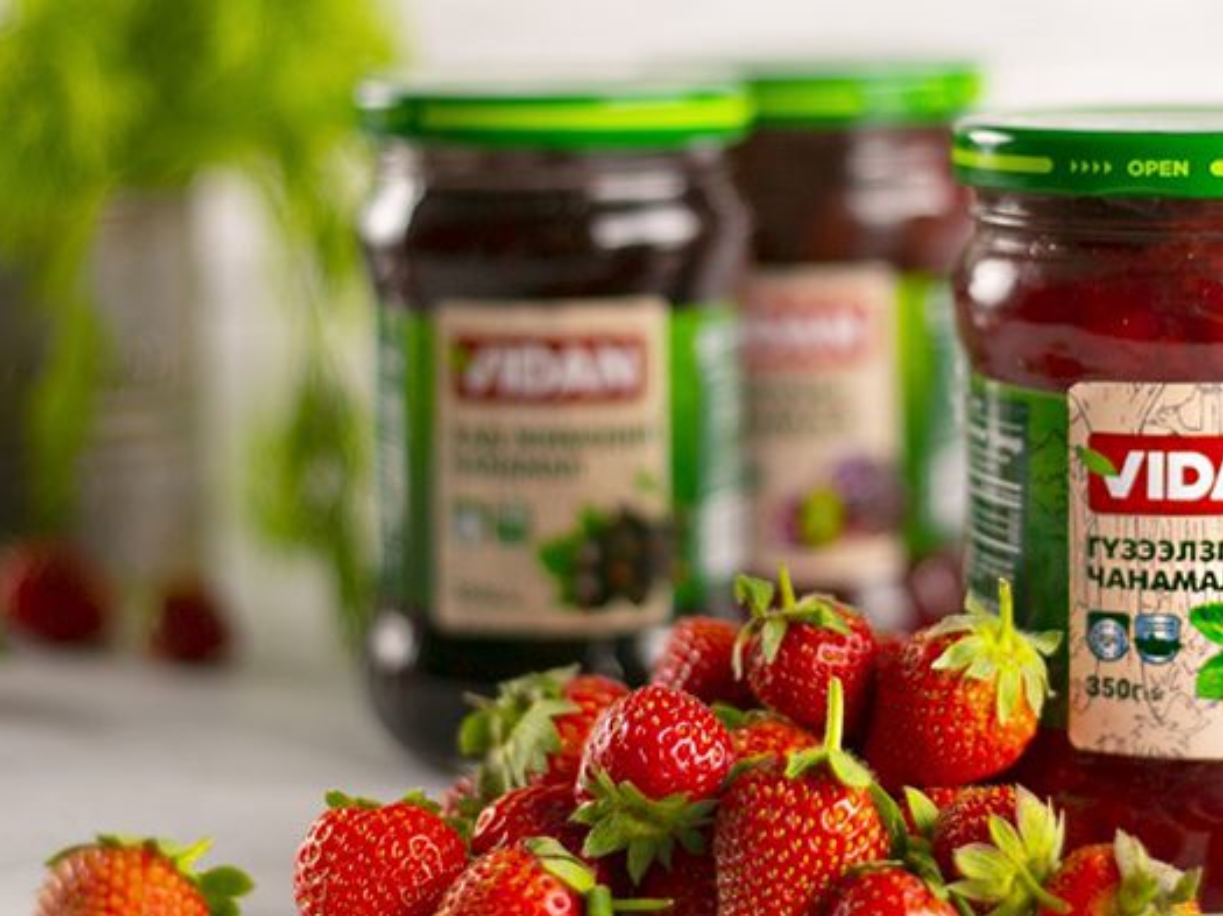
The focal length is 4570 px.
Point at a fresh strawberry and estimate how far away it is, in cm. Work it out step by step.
Position in the image: (960, 700)
Opposite edges: (881, 779), (1026, 635)
Size in the image = sqrt((1026 - 881)^2 + (779 - 635)^2) = 204 px
Real size: about 3.0 cm
Distance = focal length * real size / size in the image = 4570 * 3.0 / 204 = 67.2 cm
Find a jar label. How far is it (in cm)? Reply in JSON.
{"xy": [1191, 555], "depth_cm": 68.2}
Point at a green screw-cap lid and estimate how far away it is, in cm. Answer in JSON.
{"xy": [1182, 150], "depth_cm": 67.2}
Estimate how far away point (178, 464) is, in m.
0.950
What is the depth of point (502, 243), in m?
0.775
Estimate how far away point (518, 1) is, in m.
1.060
